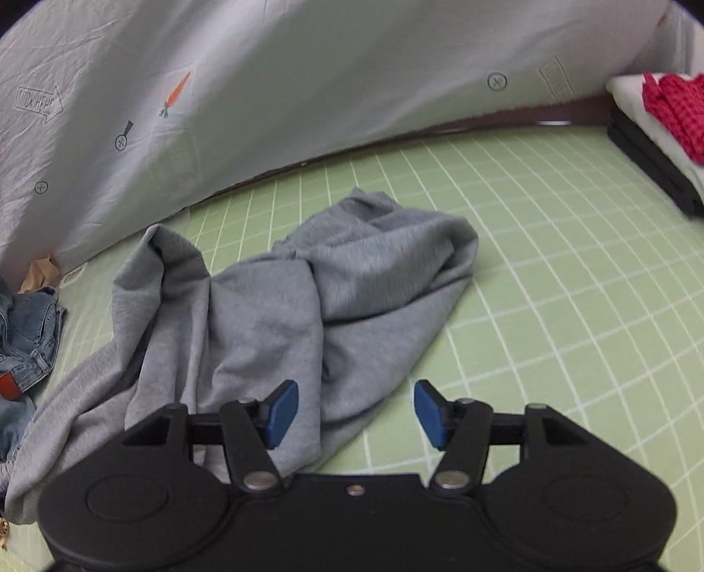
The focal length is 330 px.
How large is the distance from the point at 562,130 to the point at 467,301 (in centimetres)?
43.6

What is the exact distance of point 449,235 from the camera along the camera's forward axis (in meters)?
0.258

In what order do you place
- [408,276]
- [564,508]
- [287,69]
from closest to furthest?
1. [564,508]
2. [408,276]
3. [287,69]

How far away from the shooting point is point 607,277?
0.242 m

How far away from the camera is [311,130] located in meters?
0.405

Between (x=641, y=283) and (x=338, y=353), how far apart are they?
0.960 ft

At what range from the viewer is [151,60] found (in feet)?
0.953

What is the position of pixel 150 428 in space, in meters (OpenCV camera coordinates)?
(-0.057, 0.034, 0.073)

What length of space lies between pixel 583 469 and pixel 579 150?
1.717 feet

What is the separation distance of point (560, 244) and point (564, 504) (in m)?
0.300

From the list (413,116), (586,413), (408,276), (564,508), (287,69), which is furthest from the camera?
(413,116)

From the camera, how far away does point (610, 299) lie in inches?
8.96

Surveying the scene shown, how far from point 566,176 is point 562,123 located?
20.7 centimetres

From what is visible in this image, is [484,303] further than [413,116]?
No

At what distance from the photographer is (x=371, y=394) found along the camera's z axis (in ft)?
0.712

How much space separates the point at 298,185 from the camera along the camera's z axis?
0.434 metres

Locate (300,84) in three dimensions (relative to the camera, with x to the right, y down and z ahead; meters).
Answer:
(-0.075, -0.282, 0.346)

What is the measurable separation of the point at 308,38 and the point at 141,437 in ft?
1.370

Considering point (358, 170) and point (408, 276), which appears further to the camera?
point (358, 170)

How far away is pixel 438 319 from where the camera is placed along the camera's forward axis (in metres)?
0.244

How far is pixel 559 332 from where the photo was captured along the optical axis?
0.222 meters

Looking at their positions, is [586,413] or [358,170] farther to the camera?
[358,170]

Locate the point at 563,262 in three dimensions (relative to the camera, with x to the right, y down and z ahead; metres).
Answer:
(0.191, -0.041, 0.263)
